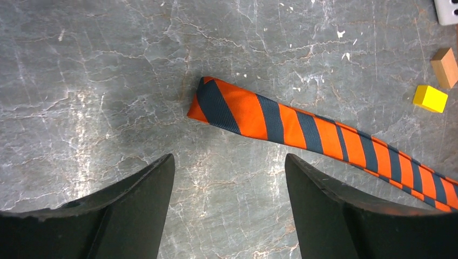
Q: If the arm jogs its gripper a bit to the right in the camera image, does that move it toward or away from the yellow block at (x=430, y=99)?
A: toward
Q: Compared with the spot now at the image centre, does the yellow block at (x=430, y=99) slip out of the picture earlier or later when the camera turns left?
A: earlier
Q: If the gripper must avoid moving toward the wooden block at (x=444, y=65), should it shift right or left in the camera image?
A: left
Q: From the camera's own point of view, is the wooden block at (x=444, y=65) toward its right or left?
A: right
